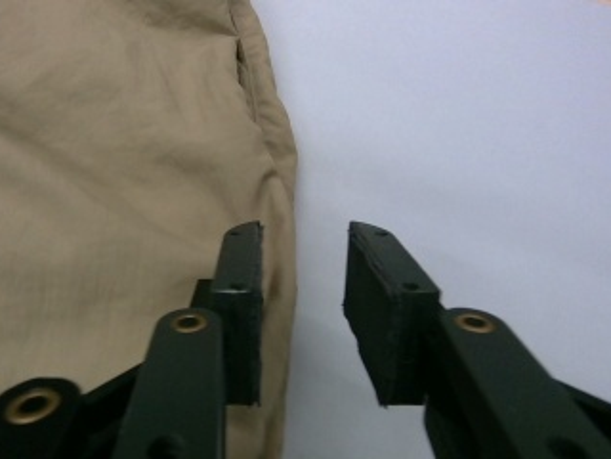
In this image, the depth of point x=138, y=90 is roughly 0.188 m.
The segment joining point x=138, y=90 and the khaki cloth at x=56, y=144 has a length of 0.045 m.
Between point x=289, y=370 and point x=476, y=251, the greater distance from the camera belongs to point x=476, y=251.
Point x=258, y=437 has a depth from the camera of 0.098 m.
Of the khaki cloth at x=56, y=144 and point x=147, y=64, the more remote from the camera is point x=147, y=64.
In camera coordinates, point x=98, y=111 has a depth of 0.179 m.
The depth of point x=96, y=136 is 0.172 m.
